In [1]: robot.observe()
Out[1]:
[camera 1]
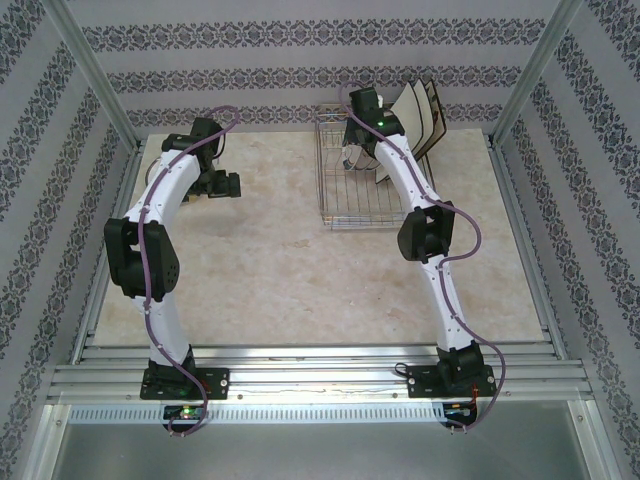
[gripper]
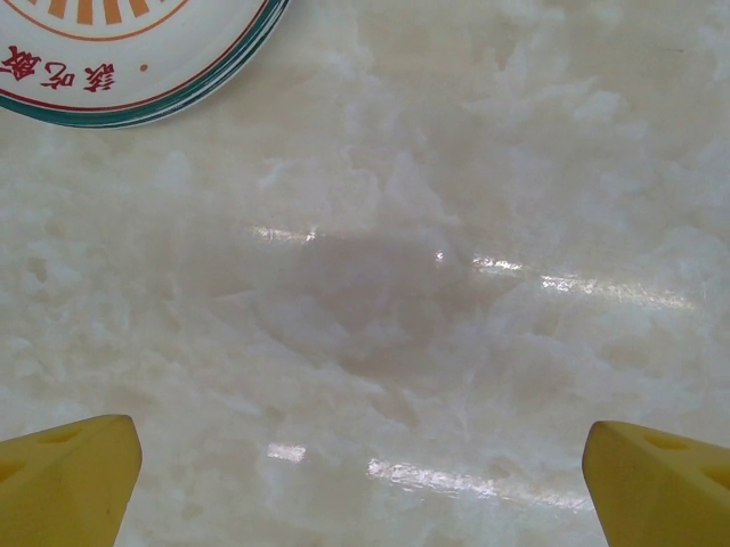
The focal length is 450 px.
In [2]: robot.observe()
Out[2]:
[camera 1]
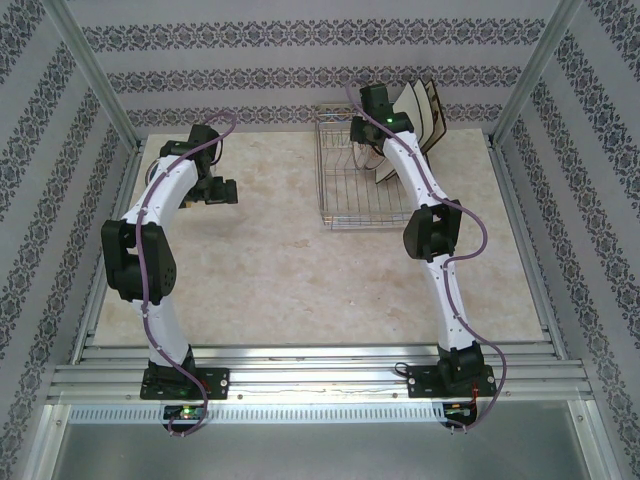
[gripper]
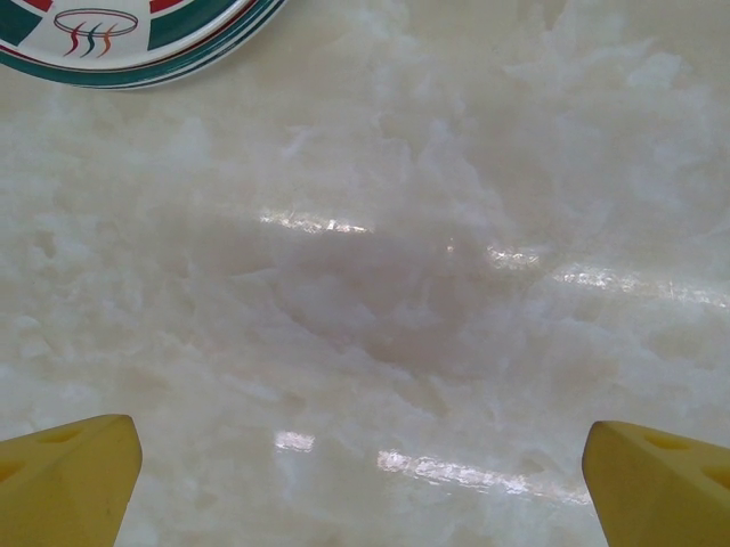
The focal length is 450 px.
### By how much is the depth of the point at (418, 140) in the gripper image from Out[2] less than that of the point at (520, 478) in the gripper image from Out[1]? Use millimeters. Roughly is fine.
37 mm

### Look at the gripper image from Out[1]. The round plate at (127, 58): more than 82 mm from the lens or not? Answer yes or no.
Yes

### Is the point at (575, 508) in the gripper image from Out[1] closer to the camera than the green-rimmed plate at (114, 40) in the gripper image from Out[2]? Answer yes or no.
No

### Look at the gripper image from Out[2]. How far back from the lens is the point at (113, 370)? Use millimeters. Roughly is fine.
232 mm

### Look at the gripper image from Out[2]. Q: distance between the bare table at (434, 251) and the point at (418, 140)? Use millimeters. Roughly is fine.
49 mm

